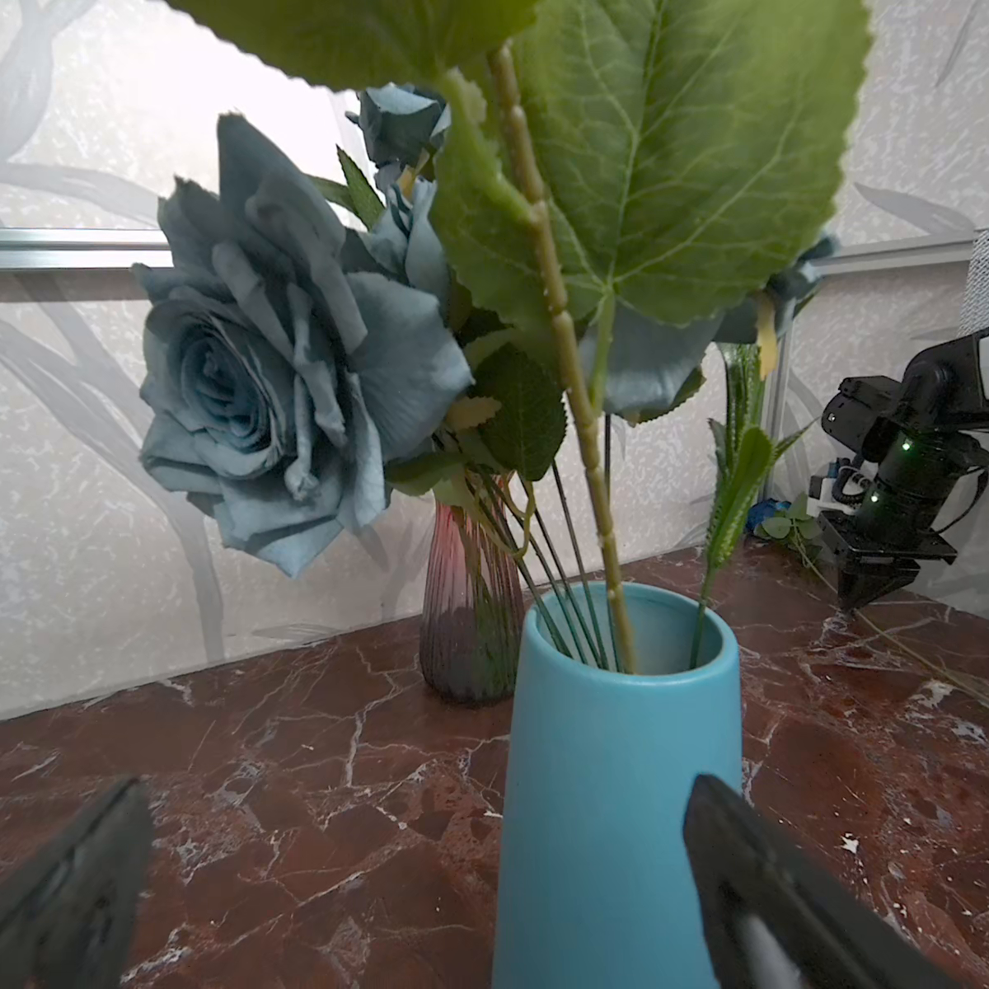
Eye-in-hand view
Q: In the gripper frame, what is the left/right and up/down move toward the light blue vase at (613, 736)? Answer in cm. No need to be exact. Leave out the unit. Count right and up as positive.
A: [6, -5]
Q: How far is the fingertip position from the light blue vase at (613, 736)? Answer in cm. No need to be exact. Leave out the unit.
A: 9
